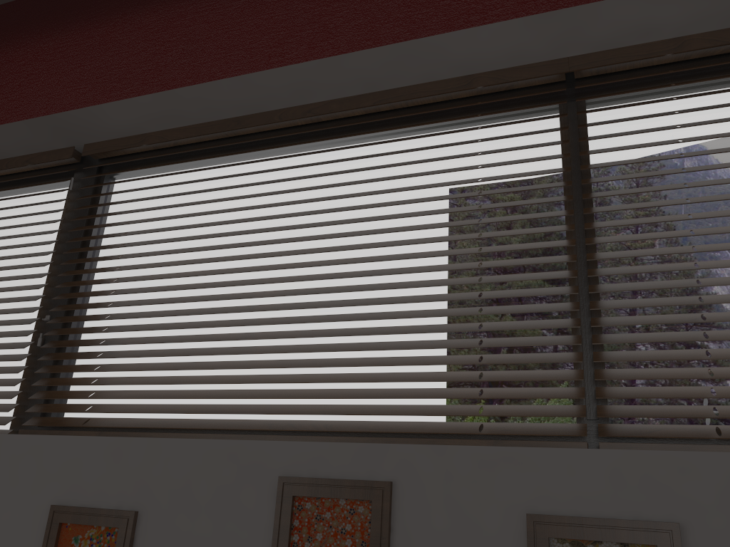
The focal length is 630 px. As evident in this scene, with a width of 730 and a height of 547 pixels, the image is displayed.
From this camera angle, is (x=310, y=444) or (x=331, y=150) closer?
(x=310, y=444)

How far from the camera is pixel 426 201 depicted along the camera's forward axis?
4.82 feet

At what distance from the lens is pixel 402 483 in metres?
1.00

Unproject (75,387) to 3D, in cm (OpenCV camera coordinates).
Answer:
(-80, 31, 174)

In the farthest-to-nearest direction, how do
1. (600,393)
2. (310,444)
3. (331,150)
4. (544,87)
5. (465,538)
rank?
(331,150), (544,87), (600,393), (310,444), (465,538)

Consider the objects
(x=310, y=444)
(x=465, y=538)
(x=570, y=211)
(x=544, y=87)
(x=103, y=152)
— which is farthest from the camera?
(x=103, y=152)

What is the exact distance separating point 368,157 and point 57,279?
1010mm

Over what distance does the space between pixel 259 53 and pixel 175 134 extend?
40 cm

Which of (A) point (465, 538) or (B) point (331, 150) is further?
(B) point (331, 150)

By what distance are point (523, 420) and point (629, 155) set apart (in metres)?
0.63

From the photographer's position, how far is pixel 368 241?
1.57 m

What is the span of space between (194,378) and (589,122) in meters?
1.12

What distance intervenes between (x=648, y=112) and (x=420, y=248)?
60 cm

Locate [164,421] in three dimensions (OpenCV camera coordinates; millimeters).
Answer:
(-488, 360, 1539)

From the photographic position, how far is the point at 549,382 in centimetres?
130

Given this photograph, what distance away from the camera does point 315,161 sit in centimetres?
172

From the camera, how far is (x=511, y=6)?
1369mm

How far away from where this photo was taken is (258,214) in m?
1.72

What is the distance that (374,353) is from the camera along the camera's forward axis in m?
1.46

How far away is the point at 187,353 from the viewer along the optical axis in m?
1.57

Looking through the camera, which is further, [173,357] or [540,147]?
[173,357]

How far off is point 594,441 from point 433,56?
0.92 m

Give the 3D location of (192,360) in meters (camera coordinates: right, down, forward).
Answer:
(-0.45, 0.23, 1.63)
